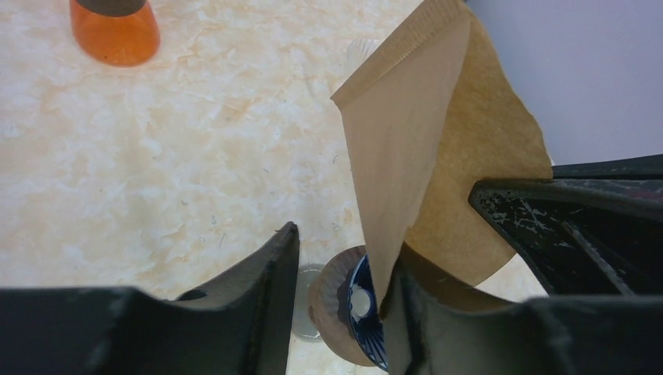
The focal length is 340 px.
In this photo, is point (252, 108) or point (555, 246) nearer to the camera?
point (555, 246)

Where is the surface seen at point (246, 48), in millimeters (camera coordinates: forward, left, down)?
(483, 130, -200)

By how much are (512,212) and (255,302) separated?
0.291ft

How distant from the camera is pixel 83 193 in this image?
349mm

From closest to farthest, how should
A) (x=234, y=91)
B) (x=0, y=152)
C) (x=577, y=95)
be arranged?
(x=0, y=152) < (x=234, y=91) < (x=577, y=95)

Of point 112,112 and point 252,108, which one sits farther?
point 252,108

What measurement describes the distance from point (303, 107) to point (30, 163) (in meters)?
0.318

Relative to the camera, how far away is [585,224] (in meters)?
0.092

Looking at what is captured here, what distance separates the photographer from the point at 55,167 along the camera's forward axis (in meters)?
0.346

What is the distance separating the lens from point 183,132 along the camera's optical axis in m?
0.411

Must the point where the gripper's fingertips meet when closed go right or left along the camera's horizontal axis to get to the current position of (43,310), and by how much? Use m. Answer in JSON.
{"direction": "left", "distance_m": 0.028}

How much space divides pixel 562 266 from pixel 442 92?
0.218ft

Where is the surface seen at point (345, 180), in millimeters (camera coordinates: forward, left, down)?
(484, -12, -11)

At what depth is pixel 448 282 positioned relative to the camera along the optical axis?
3.26 inches

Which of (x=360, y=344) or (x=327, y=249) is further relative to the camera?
(x=327, y=249)

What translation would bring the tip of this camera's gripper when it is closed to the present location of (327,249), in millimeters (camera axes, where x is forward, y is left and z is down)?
(292, 13, 62)

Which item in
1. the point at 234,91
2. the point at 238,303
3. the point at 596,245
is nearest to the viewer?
the point at 238,303

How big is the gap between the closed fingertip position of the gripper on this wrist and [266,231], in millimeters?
282

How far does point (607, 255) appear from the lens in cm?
8.9

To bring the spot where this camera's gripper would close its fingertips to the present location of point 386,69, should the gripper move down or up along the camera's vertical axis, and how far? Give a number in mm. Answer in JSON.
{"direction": "up", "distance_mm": 64}

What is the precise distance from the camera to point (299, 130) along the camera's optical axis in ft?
1.567

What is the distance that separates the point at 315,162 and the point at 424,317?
413 millimetres

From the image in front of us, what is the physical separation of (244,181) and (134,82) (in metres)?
0.177

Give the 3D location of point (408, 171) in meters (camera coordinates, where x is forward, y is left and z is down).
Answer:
(0.114, -0.024, -0.005)

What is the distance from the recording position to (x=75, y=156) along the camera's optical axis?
0.356 metres

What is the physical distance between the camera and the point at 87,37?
1.205 feet
